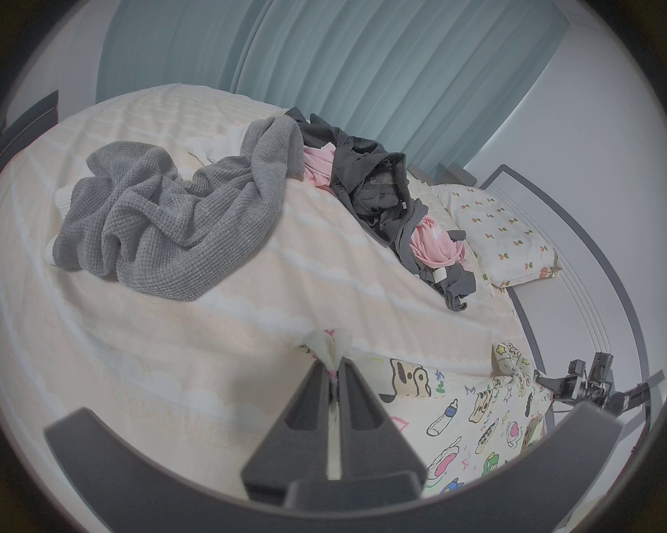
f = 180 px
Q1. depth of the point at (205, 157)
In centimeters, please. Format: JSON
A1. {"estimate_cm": 20}

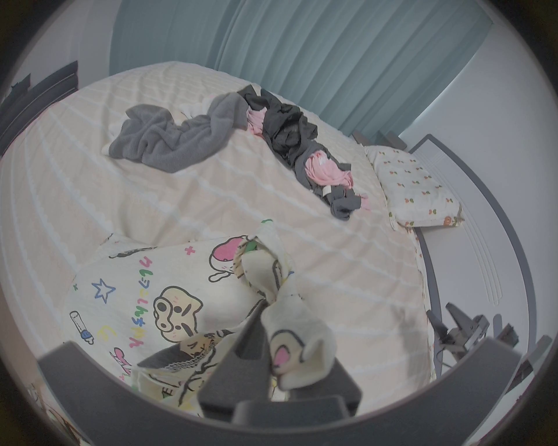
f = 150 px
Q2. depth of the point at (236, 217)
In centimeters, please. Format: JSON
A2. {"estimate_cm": 24}

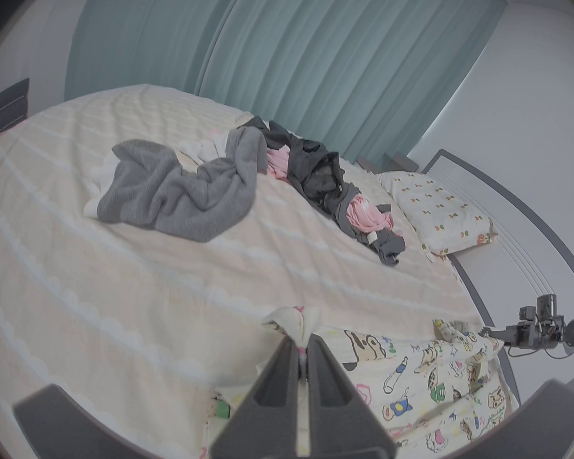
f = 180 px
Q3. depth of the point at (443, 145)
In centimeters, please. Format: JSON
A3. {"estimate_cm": 94}

